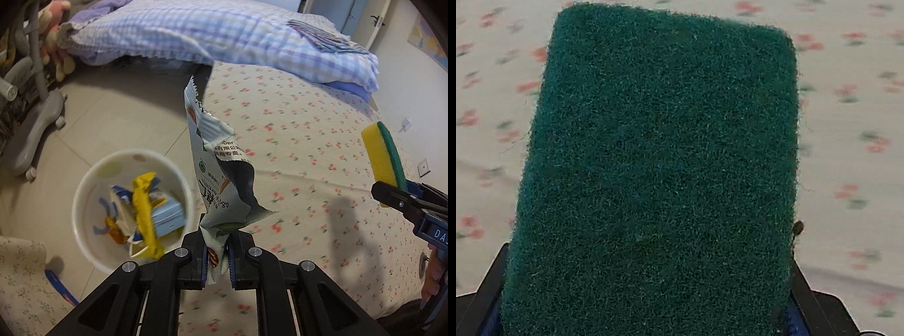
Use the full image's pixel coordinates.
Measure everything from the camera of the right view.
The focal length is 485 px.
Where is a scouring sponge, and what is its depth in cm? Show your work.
Position in the image: (654, 204)
Edges: (520, 187), (796, 224)
Size in pixels = sqrt((796 - 520)^2 + (224 - 187)^2) = 278 px
Actual size: about 4.9 cm
Distance from the camera = focal length * actual size / size in pixels = 485 * 4.9 / 278 = 8.5 cm
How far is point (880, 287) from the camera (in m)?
0.191
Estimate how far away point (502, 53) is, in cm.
30.5
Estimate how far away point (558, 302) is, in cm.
7.6
